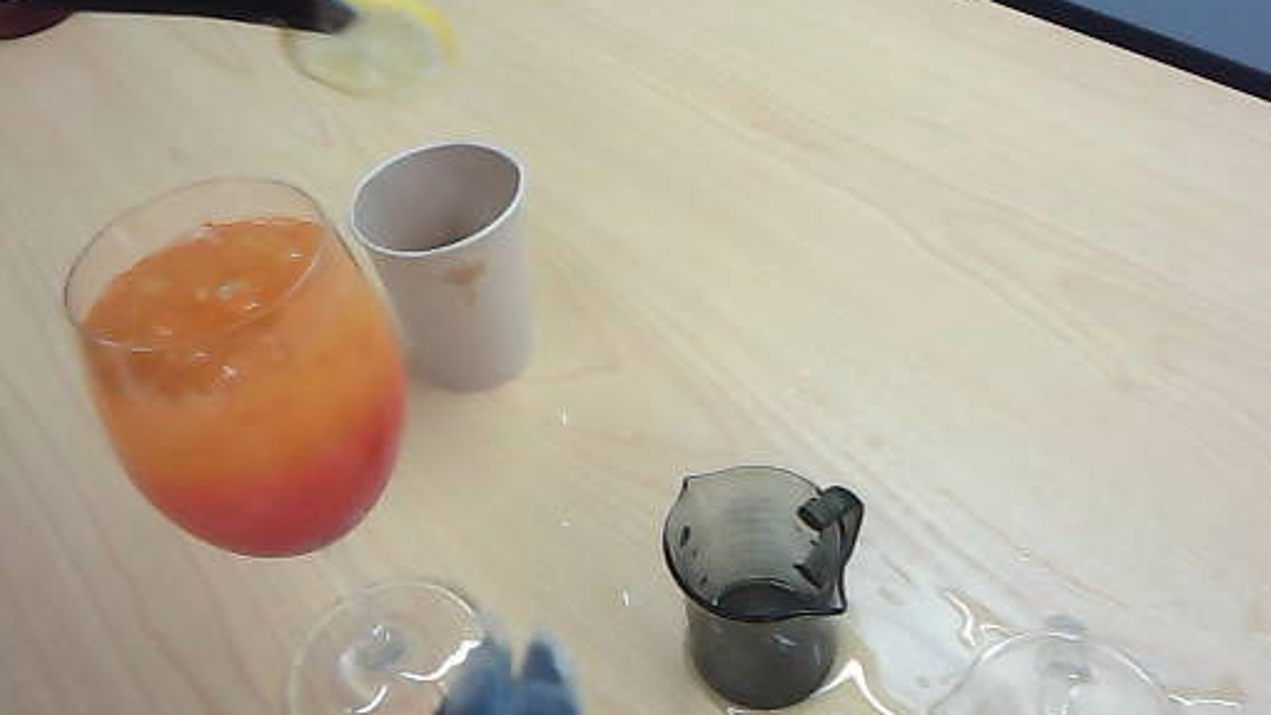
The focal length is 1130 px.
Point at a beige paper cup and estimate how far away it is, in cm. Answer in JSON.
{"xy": [437, 215], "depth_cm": 51.7}
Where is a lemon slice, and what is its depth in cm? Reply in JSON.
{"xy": [397, 41], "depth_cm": 34.9}
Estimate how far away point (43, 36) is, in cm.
83.3
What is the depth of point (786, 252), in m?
0.562
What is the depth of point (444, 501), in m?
0.467
